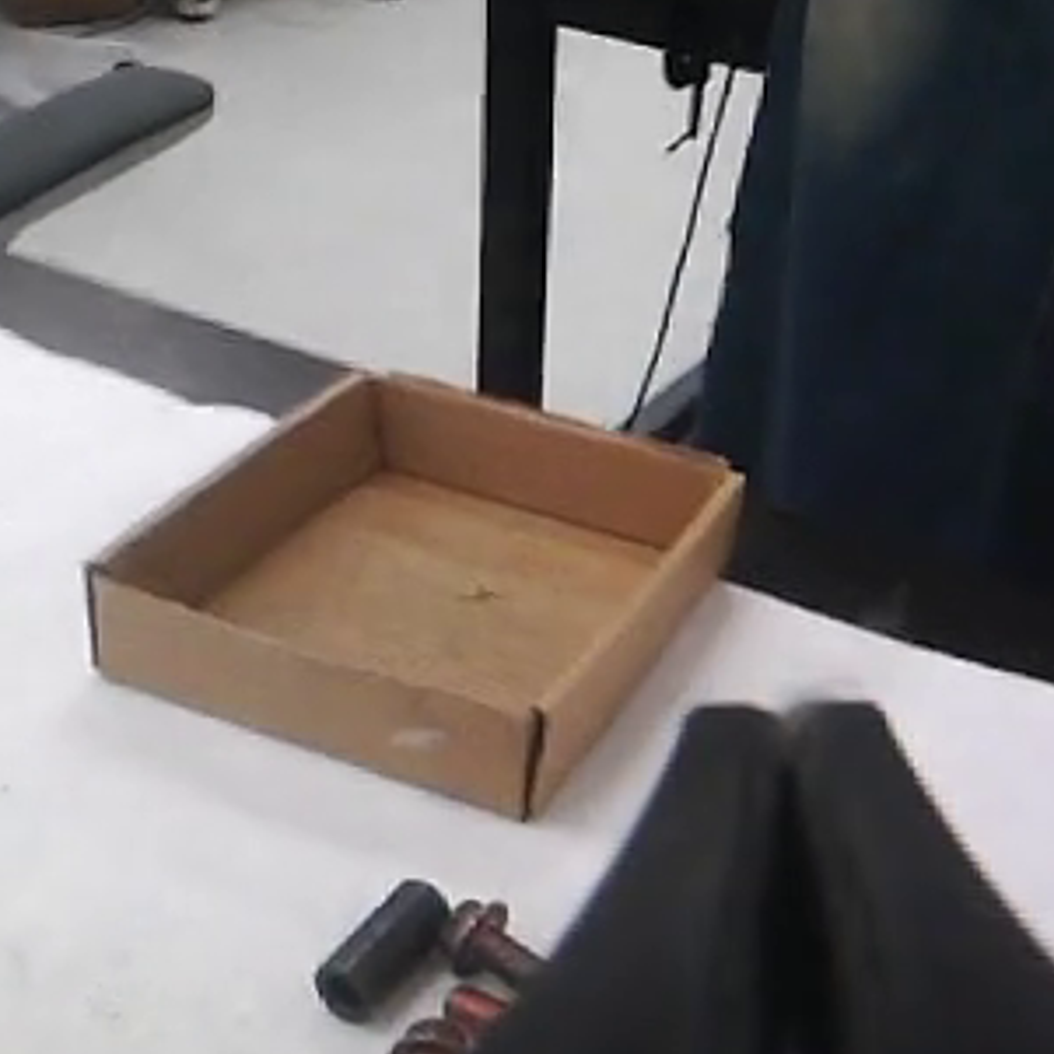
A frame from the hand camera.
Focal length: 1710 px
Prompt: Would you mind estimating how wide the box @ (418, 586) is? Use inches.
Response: approximately 6.3 inches

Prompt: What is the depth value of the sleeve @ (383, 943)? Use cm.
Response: approximately 42.4 centimetres

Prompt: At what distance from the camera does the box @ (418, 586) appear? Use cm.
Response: approximately 58.3 centimetres

